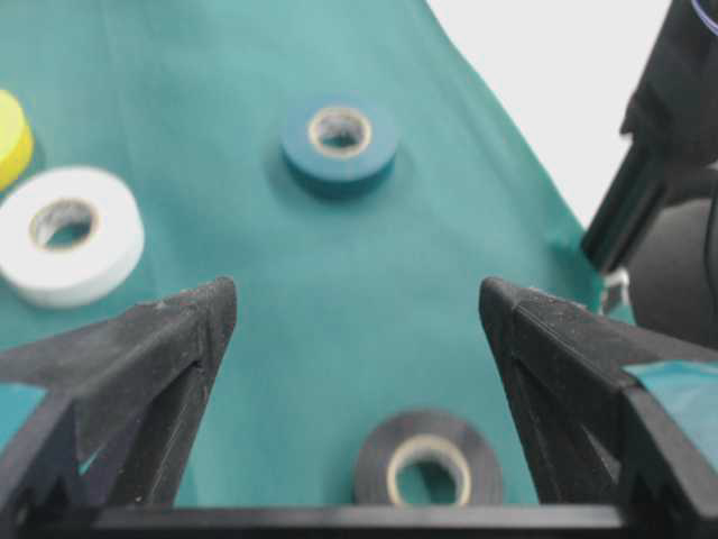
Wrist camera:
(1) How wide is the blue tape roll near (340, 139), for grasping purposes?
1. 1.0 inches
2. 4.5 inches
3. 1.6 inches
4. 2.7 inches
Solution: 4
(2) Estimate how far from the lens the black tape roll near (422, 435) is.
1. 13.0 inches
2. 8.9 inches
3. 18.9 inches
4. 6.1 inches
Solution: 1
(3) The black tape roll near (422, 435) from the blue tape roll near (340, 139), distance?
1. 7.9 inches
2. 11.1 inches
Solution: 1
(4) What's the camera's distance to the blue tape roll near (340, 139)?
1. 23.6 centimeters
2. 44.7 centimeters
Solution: 2
